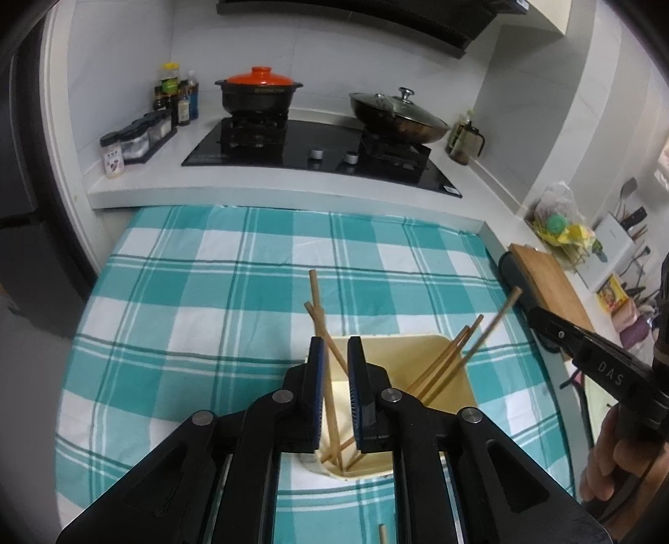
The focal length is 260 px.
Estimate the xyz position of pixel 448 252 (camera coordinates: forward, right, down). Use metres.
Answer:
(0.568, 0.267, -0.045)

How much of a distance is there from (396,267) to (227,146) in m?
0.532

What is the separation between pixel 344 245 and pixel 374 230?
90 mm

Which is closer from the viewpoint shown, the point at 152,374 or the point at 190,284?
the point at 152,374

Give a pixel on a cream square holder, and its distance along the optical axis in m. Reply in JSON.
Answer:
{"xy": [451, 379], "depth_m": 0.228}

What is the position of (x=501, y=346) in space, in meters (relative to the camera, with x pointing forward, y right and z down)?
(0.412, 0.320, 0.141)

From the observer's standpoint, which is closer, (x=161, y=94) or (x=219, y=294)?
(x=219, y=294)

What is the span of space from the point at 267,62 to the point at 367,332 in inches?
37.96

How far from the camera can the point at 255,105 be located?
0.567 meters

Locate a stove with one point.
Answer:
[317,146]

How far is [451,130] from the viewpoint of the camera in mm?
963

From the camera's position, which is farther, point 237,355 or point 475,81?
point 475,81

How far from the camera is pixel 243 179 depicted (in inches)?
19.97

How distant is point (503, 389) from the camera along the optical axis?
351mm

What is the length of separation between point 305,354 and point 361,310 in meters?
0.121

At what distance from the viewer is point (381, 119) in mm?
601

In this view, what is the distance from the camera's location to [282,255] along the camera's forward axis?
1.500 ft

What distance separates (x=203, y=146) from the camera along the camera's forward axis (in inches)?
23.03

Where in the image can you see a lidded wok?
(398,111)

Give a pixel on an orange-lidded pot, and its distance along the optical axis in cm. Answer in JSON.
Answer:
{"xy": [259, 93], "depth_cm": 53.6}

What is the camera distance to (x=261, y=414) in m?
0.067
